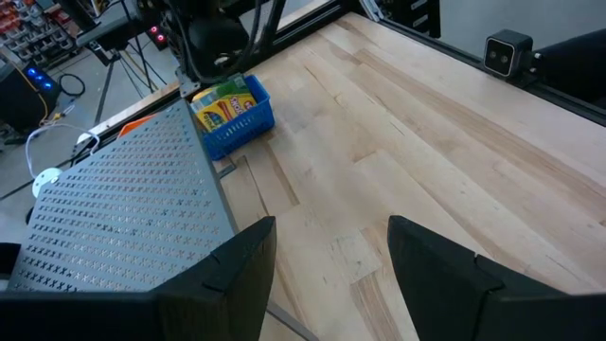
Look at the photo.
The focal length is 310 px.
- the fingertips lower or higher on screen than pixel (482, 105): lower
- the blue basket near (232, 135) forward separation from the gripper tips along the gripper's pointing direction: 39 centimetres
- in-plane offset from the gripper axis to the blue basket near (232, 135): 13 centimetres to the left; 6 centimetres down
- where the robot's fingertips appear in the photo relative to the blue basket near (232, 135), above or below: below
